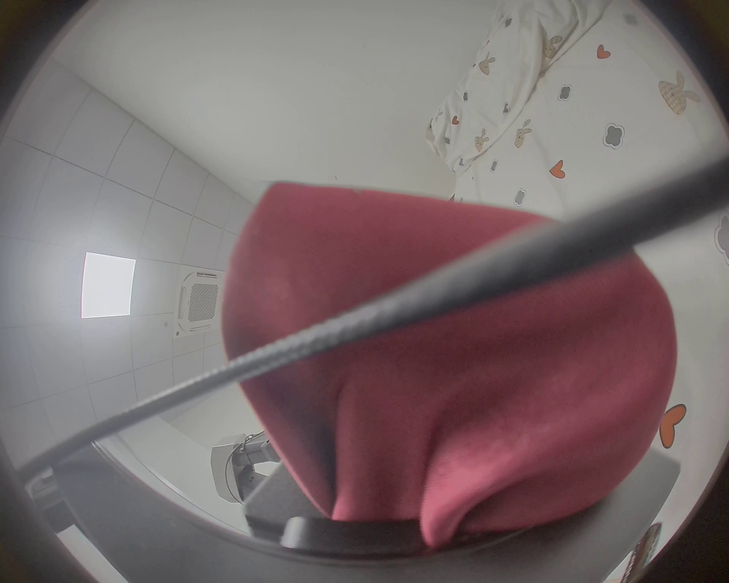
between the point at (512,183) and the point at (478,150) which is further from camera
the point at (478,150)

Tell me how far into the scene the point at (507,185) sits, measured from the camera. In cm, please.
~37.4 cm

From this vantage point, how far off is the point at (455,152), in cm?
~63.9 cm

